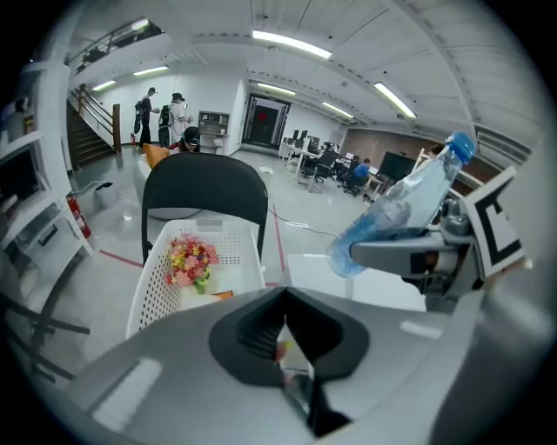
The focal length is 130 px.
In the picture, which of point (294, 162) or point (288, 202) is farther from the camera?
point (294, 162)

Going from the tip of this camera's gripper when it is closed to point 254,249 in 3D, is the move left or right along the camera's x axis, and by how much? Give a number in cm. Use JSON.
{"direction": "left", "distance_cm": 7.9}

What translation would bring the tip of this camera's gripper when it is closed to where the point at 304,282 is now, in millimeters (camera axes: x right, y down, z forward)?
(77, 189, 383)

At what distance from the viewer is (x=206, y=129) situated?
2.88 m

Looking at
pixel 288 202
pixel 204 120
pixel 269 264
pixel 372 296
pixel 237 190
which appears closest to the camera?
pixel 237 190

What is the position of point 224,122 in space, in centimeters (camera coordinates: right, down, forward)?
(-159.3, -271.2, 288.7)

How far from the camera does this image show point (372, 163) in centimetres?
396.6

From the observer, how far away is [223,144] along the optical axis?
3.17 m

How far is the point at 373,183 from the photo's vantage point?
3.80 m

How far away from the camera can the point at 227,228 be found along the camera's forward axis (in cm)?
38.7

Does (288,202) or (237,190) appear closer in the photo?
(237,190)

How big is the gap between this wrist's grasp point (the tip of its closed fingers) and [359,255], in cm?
8.2

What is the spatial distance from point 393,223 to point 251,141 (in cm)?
669.3

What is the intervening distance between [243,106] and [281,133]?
2019mm

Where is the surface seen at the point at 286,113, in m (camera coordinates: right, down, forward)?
(0.167, -4.562, 4.597)

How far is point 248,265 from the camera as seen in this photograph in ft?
1.27

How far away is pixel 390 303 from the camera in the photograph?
471 millimetres

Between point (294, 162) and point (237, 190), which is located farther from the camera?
point (294, 162)

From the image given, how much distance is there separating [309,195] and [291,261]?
2162mm

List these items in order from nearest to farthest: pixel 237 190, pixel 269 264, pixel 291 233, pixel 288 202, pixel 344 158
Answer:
1. pixel 237 190
2. pixel 269 264
3. pixel 291 233
4. pixel 288 202
5. pixel 344 158

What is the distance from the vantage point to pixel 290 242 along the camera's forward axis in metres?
1.32

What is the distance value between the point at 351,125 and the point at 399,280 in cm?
666.6

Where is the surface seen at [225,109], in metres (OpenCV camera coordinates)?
(-1.524, -3.025, 2.709)

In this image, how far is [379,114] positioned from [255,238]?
5.42m

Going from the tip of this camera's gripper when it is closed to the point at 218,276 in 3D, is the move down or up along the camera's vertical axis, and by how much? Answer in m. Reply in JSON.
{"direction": "down", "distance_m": 0.148}

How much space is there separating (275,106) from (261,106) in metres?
0.61

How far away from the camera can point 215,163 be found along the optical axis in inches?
14.47
